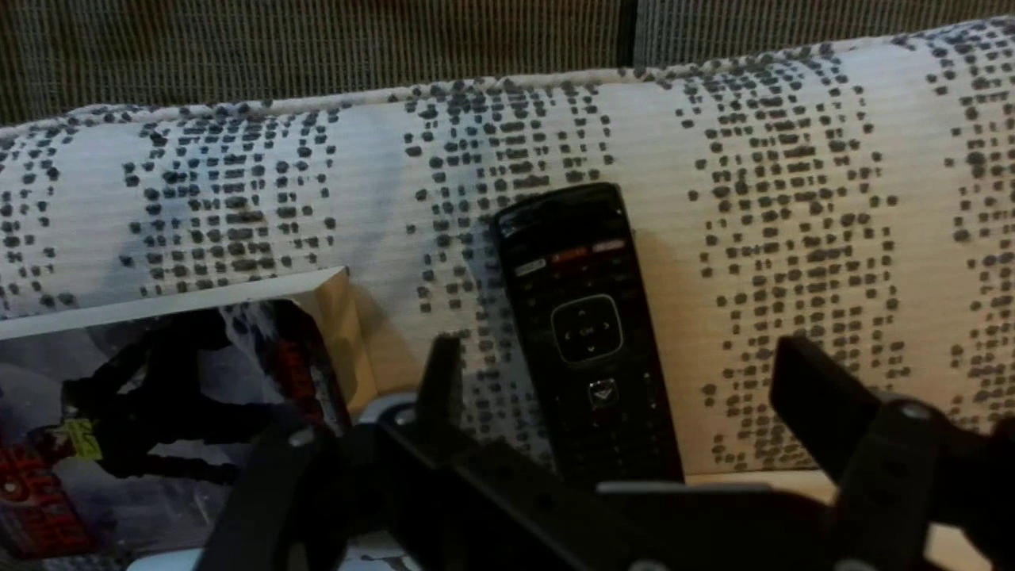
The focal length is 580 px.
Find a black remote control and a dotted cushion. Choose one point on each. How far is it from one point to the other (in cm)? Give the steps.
Black remote control: at (561, 231), depth ≈ 21.8 cm
Dotted cushion: at (809, 163), depth ≈ 25.5 cm
Offset across the image ≈ 11.7 cm
Depth offset = 25.5 - 21.8 = 3.7 cm
Distance = √(offset across the image² + depth offset²) = √(11.7² + 3.7²) = 12.3 cm
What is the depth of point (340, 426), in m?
0.221
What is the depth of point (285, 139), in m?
0.253
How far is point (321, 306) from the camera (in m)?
0.209
